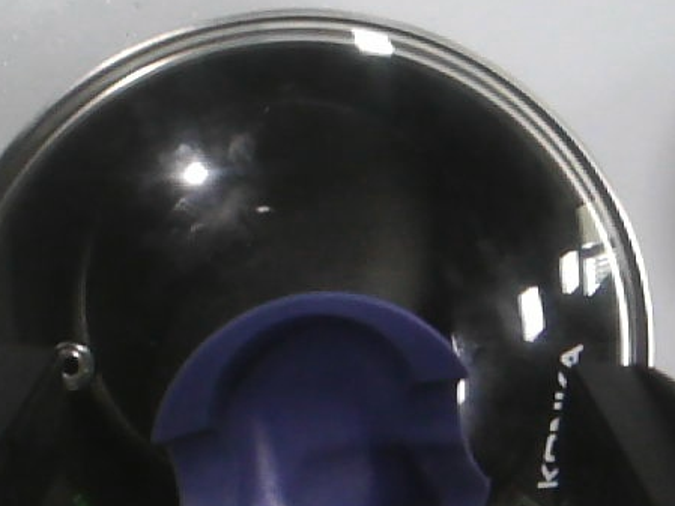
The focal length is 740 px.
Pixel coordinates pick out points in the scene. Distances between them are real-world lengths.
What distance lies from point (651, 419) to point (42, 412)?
3.19 inches

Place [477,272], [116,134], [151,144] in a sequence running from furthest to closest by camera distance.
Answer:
[477,272] → [151,144] → [116,134]

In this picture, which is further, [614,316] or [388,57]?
[614,316]

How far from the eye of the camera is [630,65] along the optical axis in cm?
26.3

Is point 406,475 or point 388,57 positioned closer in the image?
point 406,475

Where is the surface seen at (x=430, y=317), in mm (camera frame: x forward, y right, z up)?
(254, 32, -22)

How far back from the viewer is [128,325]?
0.797 ft

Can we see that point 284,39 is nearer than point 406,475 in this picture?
No

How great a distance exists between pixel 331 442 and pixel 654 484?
5.5 centimetres

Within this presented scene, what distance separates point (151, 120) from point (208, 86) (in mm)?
20

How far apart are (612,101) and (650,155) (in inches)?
0.95

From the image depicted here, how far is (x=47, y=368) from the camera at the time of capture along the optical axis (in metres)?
0.104

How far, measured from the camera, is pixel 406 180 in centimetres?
24.6

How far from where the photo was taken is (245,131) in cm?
23.3

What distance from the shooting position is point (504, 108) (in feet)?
0.570

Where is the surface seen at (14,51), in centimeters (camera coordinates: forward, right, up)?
(23.9, -10.5, 6.5)

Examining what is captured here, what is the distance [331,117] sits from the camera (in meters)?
0.236

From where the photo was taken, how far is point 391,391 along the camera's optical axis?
127 millimetres

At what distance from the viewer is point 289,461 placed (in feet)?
0.419

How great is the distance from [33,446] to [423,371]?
0.200 ft

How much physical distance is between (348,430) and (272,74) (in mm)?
94

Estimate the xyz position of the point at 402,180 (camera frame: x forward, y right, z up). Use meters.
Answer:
(0.247, 0.022, 0.024)

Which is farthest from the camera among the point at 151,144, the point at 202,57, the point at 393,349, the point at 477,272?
the point at 477,272
